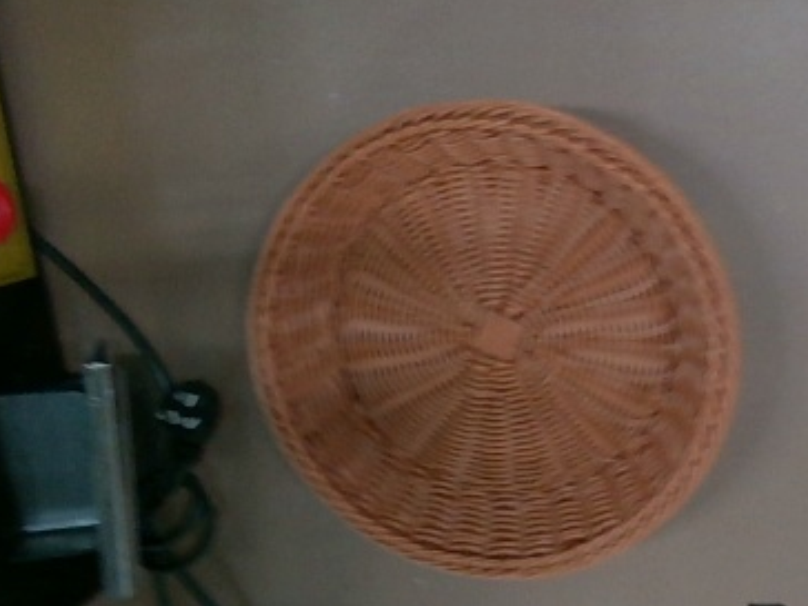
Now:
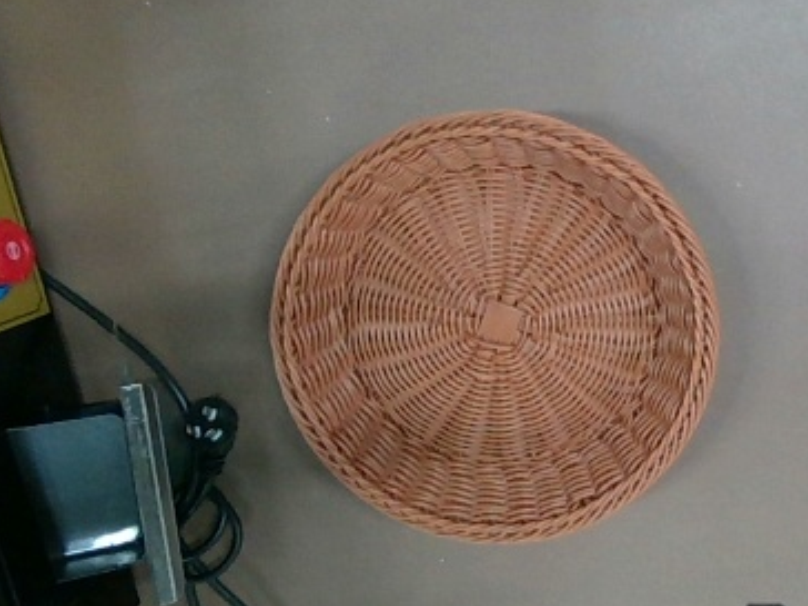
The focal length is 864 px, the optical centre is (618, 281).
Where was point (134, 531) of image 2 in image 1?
[96, 515]
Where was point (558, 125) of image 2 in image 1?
[573, 125]
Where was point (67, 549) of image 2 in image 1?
[26, 526]
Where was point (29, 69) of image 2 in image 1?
[34, 18]
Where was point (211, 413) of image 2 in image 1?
[190, 400]
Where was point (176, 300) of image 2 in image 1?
[165, 275]
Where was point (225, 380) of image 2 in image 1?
[210, 364]
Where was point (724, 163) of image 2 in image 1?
[766, 182]
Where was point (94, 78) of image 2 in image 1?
[97, 33]
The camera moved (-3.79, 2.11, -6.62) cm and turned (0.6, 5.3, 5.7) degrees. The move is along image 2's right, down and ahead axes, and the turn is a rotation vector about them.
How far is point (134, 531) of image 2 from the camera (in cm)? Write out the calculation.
In image 1: (96, 515)
Lens distortion: small
Corrected for the turn = (96, 515) rotated by (-0.6, -5.3, -5.7) degrees = (7, 598)
Parallax in x = 7 - 134 = -127 px
Pixels from centre = 7 - 618 = -611 px
Depth = (focal length · move right - pixels from centre · move ahead) / parallax = (864 · (-3.79) - (-611) · (-6.62)) / (-127) = (-3274.56 - 4044.82) / (-127) = -7319.38 / (-127) = 57.6 cm
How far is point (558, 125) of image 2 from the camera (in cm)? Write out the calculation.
In image 1: (573, 125)
Lens distortion: small
Corrected for the turn = (573, 125) rotated by (-0.6, -5.3, -5.7) degrees = (478, 142)
Parallax in x = 478 - 558 = -80 px
Pixels from centre = 478 - 618 = -140 px
Depth = (focal length · move right - pixels from centre · move ahead) / parallax = (864 · (-3.79) - (-140) · (-6.62)) / (-80) = (-3274.56 - 926.8) / (-80) = -4201.36 / (-80) = 52.5 cm
